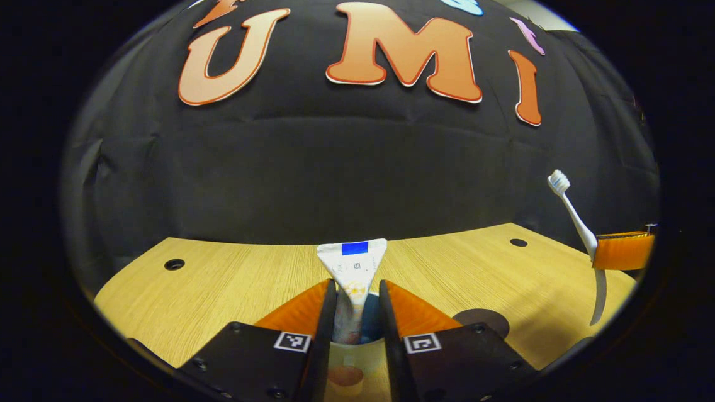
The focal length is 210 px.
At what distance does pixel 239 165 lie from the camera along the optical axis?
0.395 meters

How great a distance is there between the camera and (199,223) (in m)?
0.435

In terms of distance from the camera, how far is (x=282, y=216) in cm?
45.3

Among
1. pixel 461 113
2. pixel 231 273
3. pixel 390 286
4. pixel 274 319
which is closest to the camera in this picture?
pixel 274 319

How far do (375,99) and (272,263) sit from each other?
1.496 ft

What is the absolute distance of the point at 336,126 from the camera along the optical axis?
389mm

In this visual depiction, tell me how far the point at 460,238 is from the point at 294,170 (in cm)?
47.9

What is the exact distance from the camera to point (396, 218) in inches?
19.32

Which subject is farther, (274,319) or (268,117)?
(268,117)

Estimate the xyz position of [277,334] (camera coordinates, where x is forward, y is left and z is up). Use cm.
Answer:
(6.7, 3.6, -6.9)

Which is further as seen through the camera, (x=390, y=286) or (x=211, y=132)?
(x=211, y=132)

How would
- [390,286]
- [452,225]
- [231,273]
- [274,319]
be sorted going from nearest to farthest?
[274,319] < [390,286] < [231,273] < [452,225]

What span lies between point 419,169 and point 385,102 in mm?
190

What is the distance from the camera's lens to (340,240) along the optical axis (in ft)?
1.628

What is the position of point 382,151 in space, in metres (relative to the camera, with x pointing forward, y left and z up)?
(0.421, -0.054, 0.122)

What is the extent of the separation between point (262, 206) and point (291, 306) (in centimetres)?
38.6

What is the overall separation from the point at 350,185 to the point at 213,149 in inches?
13.62

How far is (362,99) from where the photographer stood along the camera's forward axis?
1.218 feet

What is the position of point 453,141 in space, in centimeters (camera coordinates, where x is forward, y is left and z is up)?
(42.5, -23.1, 16.2)

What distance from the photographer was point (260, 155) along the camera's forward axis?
1.290 feet

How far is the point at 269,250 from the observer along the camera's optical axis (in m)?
0.447

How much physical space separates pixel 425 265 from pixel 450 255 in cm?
8.3
